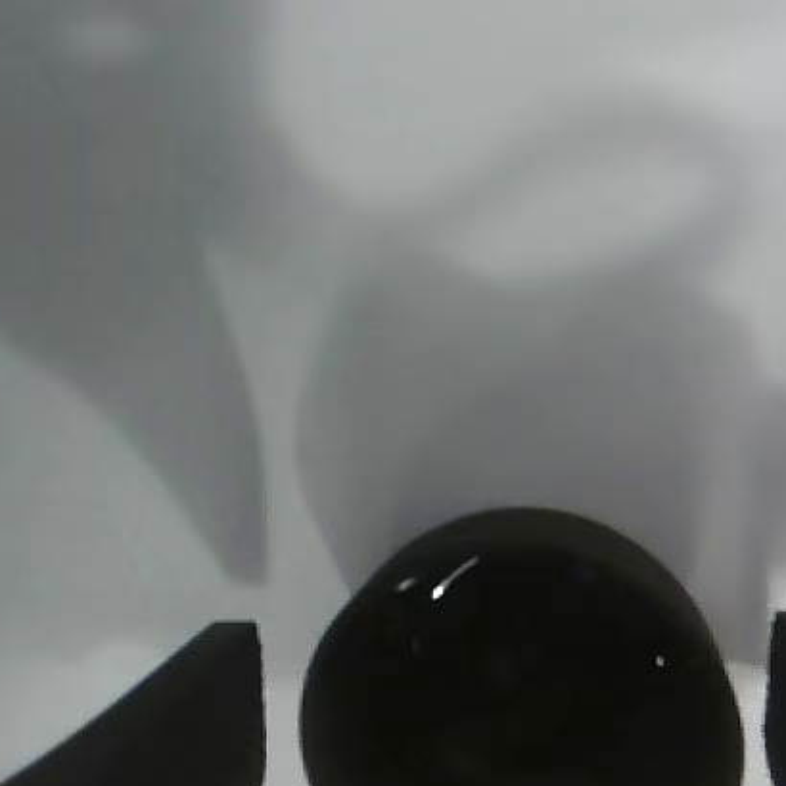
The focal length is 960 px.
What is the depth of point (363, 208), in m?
0.122
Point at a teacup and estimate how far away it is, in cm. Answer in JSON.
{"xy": [518, 739], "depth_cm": 11.4}
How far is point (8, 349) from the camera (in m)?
0.133
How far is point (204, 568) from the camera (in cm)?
13.5
